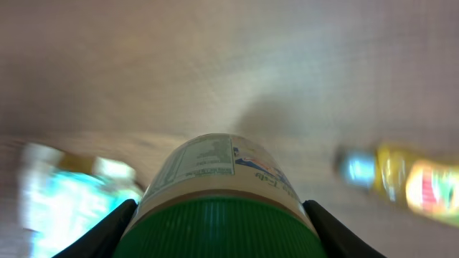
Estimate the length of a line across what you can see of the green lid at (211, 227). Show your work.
True span: about 4.9 cm
Edges: (134, 227), (306, 227)
Apparent span = 306 - 134 = 172 px
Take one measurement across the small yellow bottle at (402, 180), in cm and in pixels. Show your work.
True span: about 5.8 cm
Edges: (396, 203), (411, 152)
Apparent span = sqrt((411 - 396)^2 + (203 - 152)^2) = 53 px
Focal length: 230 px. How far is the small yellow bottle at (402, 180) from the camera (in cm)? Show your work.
Depth = focal length * true span / apparent span = 230 * 5.8 / 53 = 25.2 cm
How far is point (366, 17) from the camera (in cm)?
24.3
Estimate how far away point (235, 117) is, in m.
0.276
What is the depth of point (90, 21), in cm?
30.1
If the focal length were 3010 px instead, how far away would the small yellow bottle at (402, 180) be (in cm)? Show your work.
Depth = focal length * true span / apparent span = 3010 * 5.8 / 53 = 329.4 cm
